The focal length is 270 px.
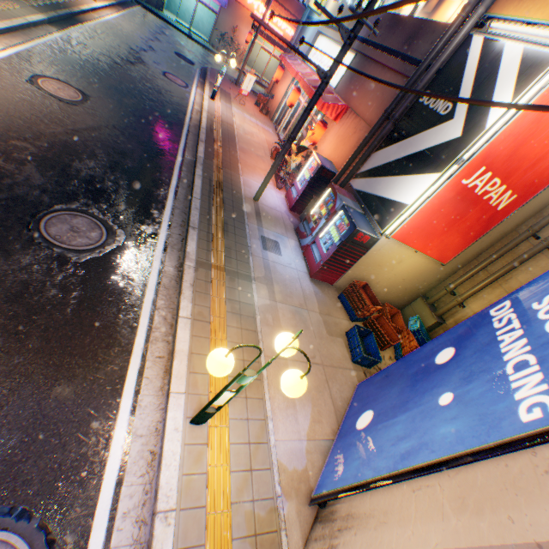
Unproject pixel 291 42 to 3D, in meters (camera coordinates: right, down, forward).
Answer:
(1.13, -15.63, 18.48)

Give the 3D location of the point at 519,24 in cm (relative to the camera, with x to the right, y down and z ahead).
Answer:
(514, -525, 576)

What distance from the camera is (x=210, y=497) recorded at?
11.6ft

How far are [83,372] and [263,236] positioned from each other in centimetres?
576

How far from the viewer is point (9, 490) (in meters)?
2.87

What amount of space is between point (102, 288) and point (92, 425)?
2.25 meters

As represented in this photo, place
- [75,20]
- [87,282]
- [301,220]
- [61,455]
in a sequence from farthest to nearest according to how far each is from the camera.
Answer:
[75,20], [301,220], [87,282], [61,455]

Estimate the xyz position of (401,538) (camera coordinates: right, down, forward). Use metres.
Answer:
(1.26, 2.61, 2.72)

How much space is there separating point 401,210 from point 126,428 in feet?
23.3

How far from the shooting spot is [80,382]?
380 cm

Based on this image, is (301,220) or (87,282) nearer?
(87,282)

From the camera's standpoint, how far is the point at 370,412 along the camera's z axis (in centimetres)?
470

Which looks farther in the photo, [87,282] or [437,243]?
[437,243]

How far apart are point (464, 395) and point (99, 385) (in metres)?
4.77

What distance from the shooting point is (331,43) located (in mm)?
14180

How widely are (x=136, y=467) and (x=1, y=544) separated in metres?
1.24

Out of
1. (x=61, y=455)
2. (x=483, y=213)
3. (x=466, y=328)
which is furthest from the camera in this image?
(x=483, y=213)

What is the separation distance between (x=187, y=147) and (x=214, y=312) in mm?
7385

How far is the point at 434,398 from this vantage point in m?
3.64

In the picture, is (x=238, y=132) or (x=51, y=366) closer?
(x=51, y=366)

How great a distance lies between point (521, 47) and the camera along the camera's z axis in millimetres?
5406

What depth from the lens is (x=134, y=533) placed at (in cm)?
312

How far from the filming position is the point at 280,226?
31.0 ft
